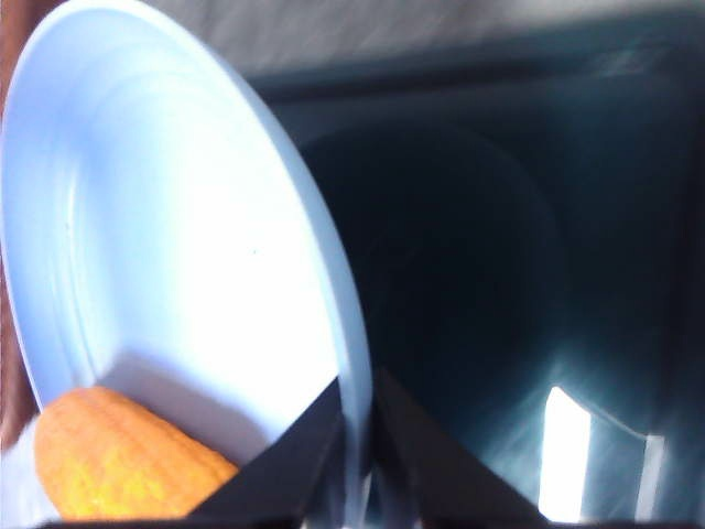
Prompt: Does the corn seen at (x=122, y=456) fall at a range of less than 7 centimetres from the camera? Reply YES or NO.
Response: NO

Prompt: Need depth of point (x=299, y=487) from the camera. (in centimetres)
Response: About 7.1 centimetres

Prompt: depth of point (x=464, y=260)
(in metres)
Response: About 0.154 metres

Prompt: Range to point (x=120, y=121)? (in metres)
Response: About 0.170 metres

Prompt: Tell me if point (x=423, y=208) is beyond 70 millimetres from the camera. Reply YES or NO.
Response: YES

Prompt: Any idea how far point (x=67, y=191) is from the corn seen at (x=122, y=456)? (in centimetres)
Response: About 11.2 centimetres

